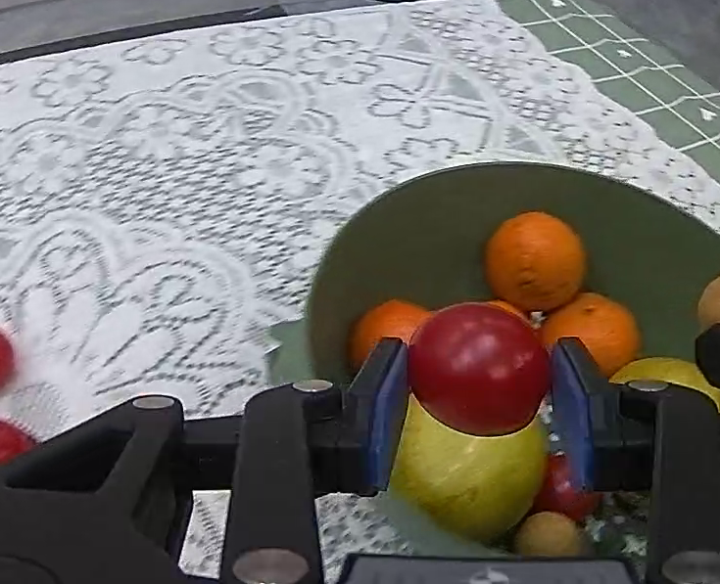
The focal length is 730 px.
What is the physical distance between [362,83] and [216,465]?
1.461ft

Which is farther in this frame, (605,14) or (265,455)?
(605,14)

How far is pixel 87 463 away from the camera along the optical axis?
0.090 metres

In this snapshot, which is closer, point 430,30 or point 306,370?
point 306,370

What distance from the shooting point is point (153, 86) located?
1.602 ft

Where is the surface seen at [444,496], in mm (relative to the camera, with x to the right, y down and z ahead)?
(27, 71, 245)

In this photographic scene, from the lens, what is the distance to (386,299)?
1.032 feet

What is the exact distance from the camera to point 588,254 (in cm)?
33.9

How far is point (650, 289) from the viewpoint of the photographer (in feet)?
1.079

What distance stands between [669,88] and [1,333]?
20.76 inches

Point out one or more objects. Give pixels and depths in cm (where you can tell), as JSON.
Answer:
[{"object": "round red tomato", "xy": [480, 367], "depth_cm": 14.4}, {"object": "lace tablecloth", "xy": [93, 157]}]

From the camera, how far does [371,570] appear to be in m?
0.066

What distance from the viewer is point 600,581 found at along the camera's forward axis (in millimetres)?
62

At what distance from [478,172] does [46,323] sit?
0.733 feet

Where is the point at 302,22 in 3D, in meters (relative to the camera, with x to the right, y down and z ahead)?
(-0.052, -0.218, 0.568)

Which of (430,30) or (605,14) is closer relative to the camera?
(430,30)

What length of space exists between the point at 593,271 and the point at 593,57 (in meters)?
0.320

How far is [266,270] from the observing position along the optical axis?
0.380m
